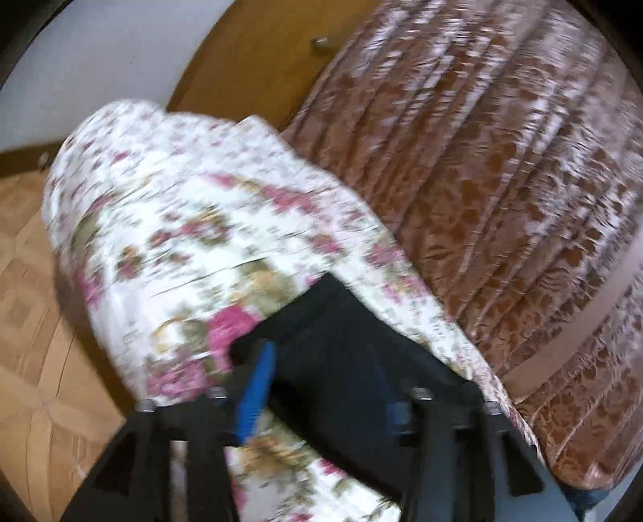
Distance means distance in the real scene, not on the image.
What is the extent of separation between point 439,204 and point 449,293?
24.8 centimetres

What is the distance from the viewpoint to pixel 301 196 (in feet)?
1.669

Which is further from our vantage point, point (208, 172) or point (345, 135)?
point (345, 135)

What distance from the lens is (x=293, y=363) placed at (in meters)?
0.195

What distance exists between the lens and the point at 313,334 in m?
0.229

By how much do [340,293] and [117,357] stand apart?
0.817ft

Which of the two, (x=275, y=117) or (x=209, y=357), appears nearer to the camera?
(x=209, y=357)

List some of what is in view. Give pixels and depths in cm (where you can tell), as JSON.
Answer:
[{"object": "brown patterned fabric", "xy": [502, 180], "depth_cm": 43.4}, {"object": "white wall", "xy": [100, 51]}, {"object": "wooden panel", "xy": [249, 51]}, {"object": "bedspread", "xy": [180, 224], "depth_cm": 22.3}, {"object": "pants", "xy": [342, 361], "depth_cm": 22.7}]

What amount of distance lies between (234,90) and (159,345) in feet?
3.957

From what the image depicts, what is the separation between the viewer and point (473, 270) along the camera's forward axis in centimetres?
56.4

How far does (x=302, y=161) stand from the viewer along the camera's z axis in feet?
2.348

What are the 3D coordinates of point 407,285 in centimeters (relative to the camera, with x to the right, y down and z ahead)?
(20.0, 1.3, 54.1)

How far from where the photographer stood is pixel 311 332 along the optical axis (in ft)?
0.752

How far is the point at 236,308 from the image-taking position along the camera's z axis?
0.206 meters

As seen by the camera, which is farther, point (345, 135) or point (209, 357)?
point (345, 135)

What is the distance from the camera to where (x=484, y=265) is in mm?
542

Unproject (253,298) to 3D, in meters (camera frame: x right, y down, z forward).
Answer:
(-0.063, 0.018, 0.230)

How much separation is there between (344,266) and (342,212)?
0.221 metres
